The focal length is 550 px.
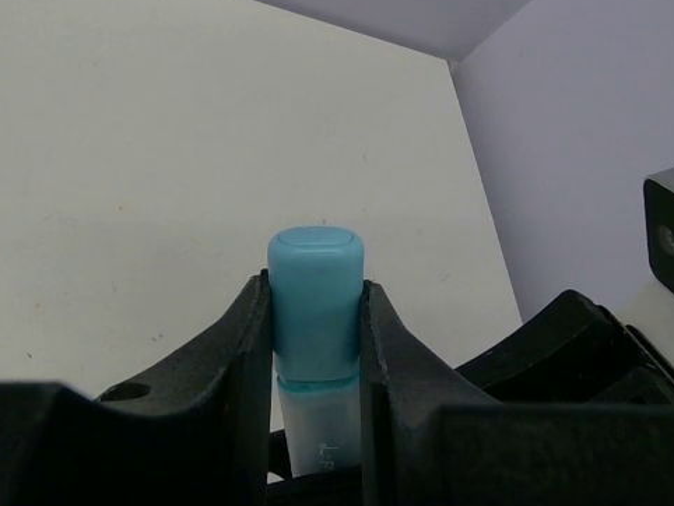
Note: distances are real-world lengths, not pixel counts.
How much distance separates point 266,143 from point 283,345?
0.488 meters

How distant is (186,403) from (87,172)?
1.542 ft

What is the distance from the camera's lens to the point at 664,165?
0.620 metres

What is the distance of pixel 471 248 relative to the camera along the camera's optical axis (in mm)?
729

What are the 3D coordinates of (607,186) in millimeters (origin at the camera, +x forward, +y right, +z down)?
(677, 340, -83)

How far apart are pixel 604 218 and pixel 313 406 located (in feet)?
2.087

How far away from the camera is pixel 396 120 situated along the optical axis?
2.407 feet

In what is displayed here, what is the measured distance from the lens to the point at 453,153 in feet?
2.556

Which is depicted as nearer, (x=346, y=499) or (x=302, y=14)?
(x=346, y=499)

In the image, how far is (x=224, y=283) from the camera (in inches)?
20.41

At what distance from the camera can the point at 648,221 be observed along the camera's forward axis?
17.6cm

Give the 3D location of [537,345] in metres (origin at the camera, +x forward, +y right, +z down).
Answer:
(0.177, 0.065, 0.030)

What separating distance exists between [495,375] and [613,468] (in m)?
0.154

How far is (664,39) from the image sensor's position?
2.030 feet

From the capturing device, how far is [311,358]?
14.0cm

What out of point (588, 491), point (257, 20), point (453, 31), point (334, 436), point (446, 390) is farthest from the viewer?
point (453, 31)

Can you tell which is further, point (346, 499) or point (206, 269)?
point (206, 269)

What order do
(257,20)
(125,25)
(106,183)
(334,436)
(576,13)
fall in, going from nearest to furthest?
(334,436) → (106,183) → (125,25) → (257,20) → (576,13)

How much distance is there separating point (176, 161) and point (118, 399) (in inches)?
19.36

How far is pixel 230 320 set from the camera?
0.111m

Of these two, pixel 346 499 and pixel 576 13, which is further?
pixel 576 13

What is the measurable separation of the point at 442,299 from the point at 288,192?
0.230m

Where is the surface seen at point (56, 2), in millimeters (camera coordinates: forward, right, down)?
(521, -273, -244)
